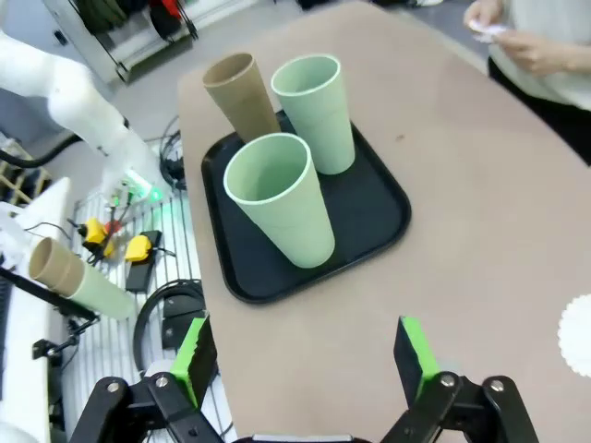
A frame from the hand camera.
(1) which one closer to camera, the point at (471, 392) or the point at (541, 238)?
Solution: point at (471, 392)
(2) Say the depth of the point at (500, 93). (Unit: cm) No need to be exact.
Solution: 43
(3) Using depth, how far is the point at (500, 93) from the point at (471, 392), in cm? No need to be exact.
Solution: 52
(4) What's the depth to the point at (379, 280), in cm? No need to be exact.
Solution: 38
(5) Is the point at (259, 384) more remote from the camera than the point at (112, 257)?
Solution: No.
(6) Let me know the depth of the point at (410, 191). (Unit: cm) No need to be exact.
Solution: 42
